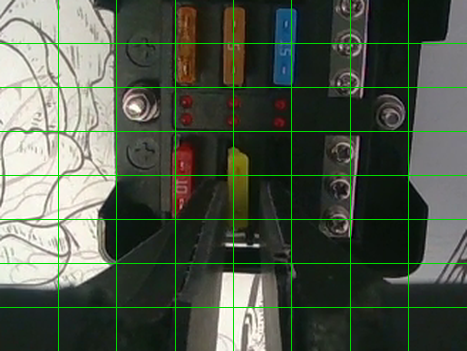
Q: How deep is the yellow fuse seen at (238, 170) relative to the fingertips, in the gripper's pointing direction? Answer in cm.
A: 0.6 centimeters
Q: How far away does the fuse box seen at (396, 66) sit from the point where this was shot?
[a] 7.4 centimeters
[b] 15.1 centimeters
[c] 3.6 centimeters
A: [b] 15.1 centimeters
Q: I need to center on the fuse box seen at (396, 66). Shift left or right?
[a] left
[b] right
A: [b] right
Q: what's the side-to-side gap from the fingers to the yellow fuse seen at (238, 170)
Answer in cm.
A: 0.2 centimeters to the right
